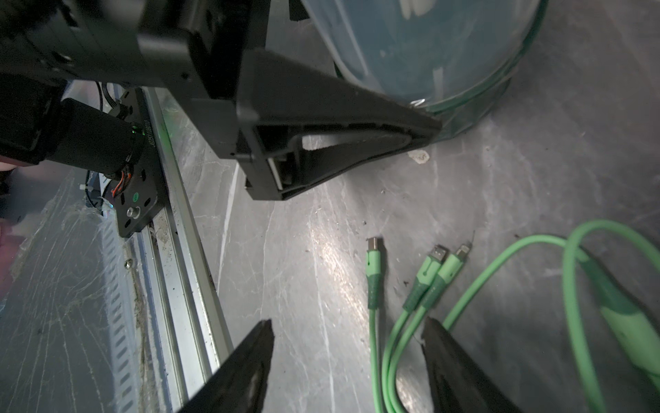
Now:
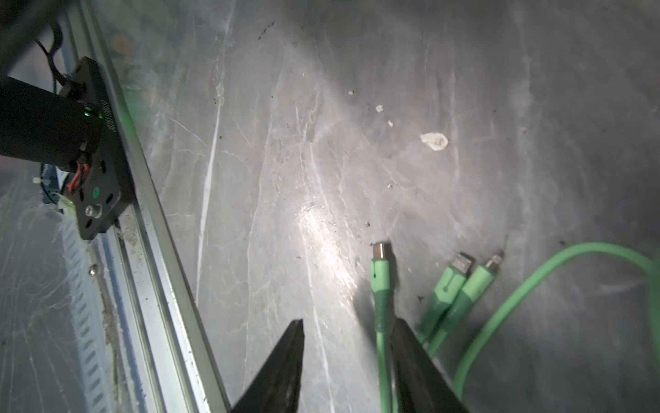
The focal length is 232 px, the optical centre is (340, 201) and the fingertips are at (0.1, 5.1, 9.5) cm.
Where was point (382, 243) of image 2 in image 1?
[375, 237]
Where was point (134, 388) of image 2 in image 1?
[159, 367]
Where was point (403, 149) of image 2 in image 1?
[394, 162]
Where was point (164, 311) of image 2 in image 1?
[189, 299]
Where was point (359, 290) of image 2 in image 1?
[356, 277]
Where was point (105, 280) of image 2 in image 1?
[138, 273]
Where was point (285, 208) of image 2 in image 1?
[297, 210]
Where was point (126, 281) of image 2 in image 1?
[156, 273]
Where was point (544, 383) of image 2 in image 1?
[503, 350]
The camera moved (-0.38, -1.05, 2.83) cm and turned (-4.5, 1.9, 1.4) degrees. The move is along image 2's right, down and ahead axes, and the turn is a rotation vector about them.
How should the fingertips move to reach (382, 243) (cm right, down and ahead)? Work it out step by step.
Match in image 1: (375, 237)
Lens distortion: small
With the camera's turn undone = (375, 237) rotated by (4.5, -1.9, -1.4) degrees = (368, 218)
Shift in y = 218 - 243 = -25 px
Pixels from centre = 218 - 201 = 17 px
Depth = (focal length · move down - pixels from centre · move ahead) / shift = (232 · (-1.05) - 17 · 2.83) / (-25) = (-243.6 - 48.11) / (-25) = -291.71 / (-25) = 11.7 cm
Right of the camera = (x - centre x) · depth / focal length = (382 - 340) · 11.7 / 232 = 2.1 cm
Down from the camera = (y - centre y) · depth / focal length = (243 - 201) · 11.7 / 232 = 2.1 cm
From the fingertips = (right, down, depth) - fingertips = (2.1, 2.1, 11.7) - (0.1, 5.1, 9.5) = (2.0, -3.0, 2.2) cm
If I closed now, would that point be between the fingertips? no
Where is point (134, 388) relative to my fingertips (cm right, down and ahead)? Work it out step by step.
Match in image 1: (159, 367)
Lens distortion: small
With the camera's turn undone = (159, 367) rotated by (4.5, -1.9, -1.4) degrees = (160, 349)
Shift in y = 349 - 388 = -39 px
Pixels from centre = 349 - 201 = 148 px
Depth = (focal length · move down - pixels from centre · move ahead) / shift = (232 · (-1.05) - 148 · 2.83) / (-39) = (-243.6 - 418.84) / (-39) = -662.44 / (-39) = 17.0 cm
Right of the camera ≈ -15.2 cm
Down from the camera ≈ 12.8 cm
From the fingertips = (right, down, depth) - fingertips = (-15.2, 12.8, 17.0) - (0.1, 5.1, 9.5) = (-15.3, 7.7, 7.5) cm
If I closed now, would that point be between the fingertips? no
